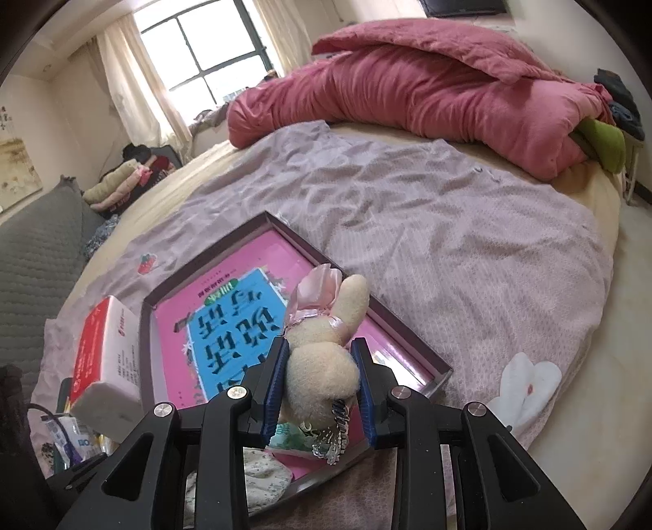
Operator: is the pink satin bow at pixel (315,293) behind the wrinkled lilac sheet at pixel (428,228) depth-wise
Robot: no
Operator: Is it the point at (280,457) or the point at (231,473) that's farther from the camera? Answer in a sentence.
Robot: Of the point at (280,457) and the point at (231,473), the more remote from the camera is the point at (280,457).
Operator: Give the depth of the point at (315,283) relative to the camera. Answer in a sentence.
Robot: From the lens, the point at (315,283) is about 133 mm away.
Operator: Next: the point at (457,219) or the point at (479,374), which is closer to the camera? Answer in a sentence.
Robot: In the depth comparison of the point at (457,219) and the point at (479,374), the closer one is the point at (479,374).
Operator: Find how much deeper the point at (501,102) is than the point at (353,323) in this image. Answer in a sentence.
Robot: The distance from the camera to the point at (501,102) exceeds that to the point at (353,323) by 97 mm.
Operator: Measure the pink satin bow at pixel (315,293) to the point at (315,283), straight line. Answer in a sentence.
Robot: Measured in 3D, the distance from the pink satin bow at pixel (315,293) to the point at (315,283) is 6 mm.
